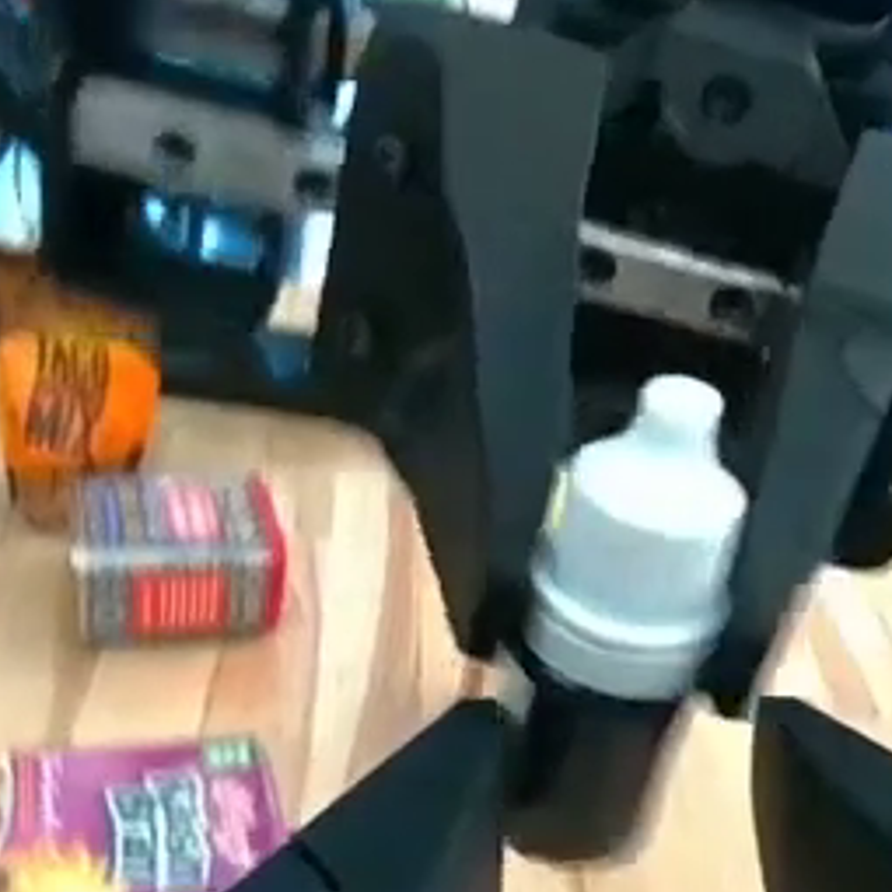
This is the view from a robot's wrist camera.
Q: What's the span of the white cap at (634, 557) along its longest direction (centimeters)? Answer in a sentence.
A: Physically, the white cap at (634, 557) is about 2.6 cm in length.
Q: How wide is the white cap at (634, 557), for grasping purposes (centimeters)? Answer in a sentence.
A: The width of the white cap at (634, 557) is 1.4 cm.
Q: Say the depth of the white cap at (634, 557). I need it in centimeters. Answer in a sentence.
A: The white cap at (634, 557) is at a depth of 8.8 cm.
